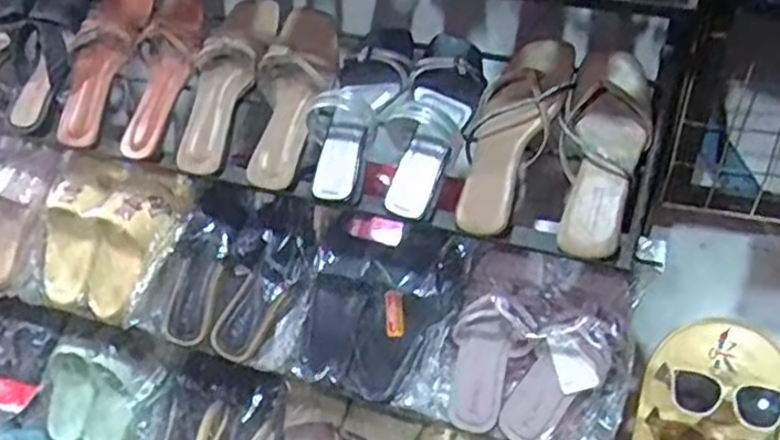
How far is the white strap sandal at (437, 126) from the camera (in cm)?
83.9
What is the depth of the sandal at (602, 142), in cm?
79.5
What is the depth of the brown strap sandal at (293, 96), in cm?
91.3
